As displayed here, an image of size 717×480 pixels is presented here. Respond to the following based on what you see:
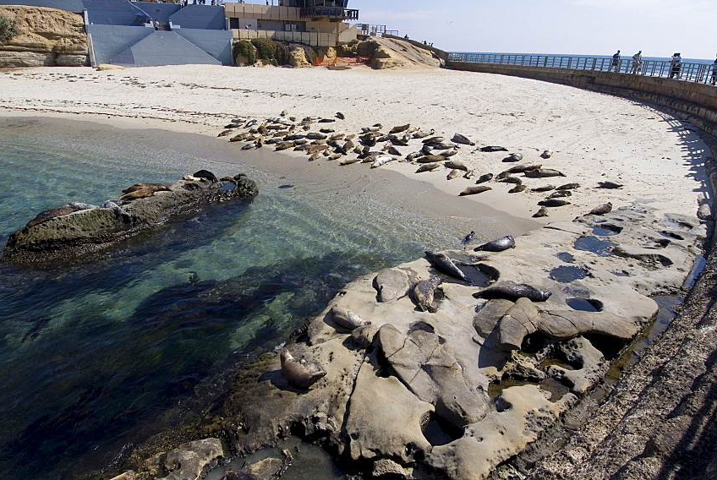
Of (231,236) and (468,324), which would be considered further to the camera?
(231,236)

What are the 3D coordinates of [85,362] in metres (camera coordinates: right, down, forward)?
(-3.56, 1.59, 5.75)

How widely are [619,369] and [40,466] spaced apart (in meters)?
6.43

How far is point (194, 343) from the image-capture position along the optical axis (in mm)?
6139

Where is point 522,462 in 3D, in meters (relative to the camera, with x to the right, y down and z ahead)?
(1.50, 2.05, 4.30)

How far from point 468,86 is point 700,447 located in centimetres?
2509

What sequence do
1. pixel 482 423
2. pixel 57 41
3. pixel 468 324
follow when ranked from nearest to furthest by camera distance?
pixel 482 423 → pixel 468 324 → pixel 57 41

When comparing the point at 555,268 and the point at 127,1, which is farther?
the point at 127,1

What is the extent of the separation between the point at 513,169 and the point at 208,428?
36.6 ft

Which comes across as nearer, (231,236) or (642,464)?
(642,464)

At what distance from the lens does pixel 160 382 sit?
542cm

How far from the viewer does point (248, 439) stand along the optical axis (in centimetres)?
453

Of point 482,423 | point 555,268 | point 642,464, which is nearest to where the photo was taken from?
point 642,464

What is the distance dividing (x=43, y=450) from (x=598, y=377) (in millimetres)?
6091

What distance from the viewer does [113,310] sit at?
22.7 feet

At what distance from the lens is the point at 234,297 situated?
288 inches

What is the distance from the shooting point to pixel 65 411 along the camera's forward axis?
4.97 meters

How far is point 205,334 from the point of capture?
20.8ft

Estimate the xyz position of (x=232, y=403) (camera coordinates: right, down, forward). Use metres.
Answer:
(-1.40, 1.81, 4.99)

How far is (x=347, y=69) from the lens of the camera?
38.7 metres

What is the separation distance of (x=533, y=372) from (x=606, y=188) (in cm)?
843

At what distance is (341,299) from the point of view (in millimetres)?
6738

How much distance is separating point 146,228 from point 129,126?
42.5 ft
